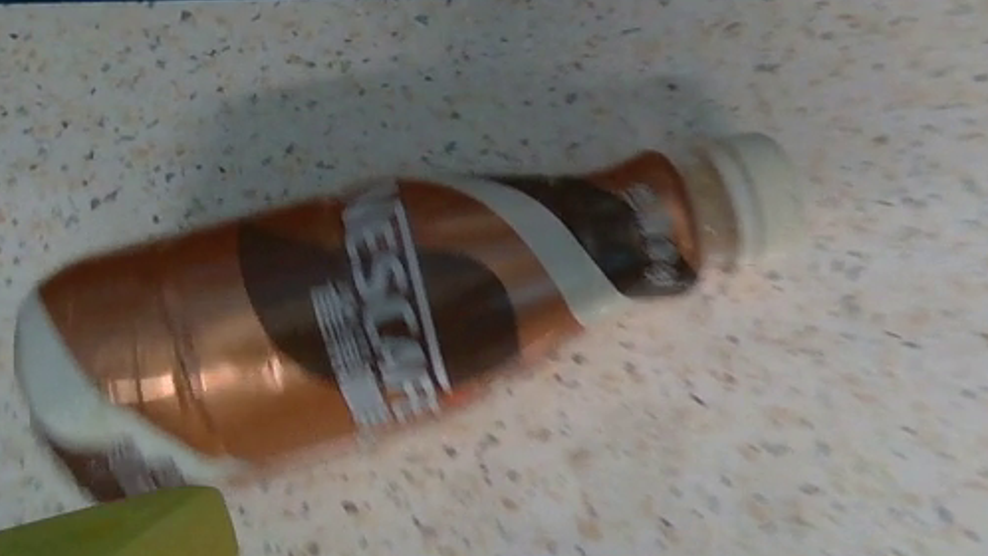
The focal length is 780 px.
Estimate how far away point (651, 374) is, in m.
0.200
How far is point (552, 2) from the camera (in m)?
0.228
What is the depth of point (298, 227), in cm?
15.5
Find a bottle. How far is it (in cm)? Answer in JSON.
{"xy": [207, 356], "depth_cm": 14.3}
